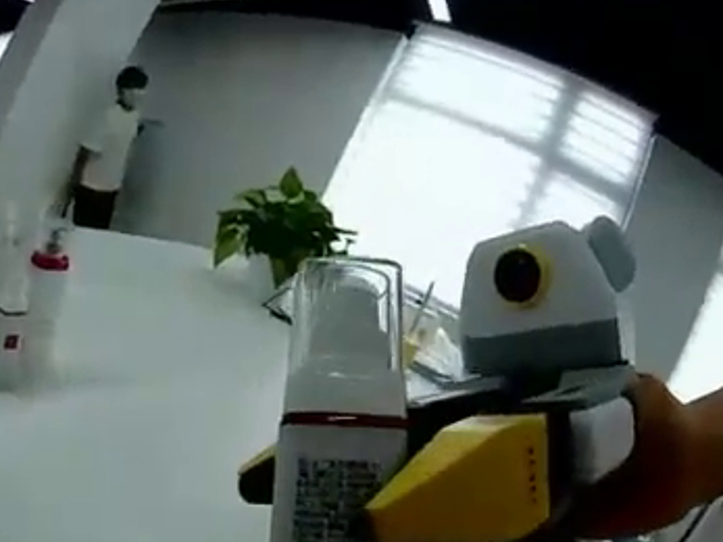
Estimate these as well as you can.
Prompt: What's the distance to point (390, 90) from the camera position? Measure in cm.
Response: 276.6 centimetres

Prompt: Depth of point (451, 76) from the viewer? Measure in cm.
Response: 269.5 centimetres

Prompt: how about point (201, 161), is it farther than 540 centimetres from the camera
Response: no

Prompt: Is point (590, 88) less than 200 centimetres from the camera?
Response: no

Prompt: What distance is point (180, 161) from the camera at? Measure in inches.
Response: 118.1 inches

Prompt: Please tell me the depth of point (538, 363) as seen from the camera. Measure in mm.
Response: 173 millimetres

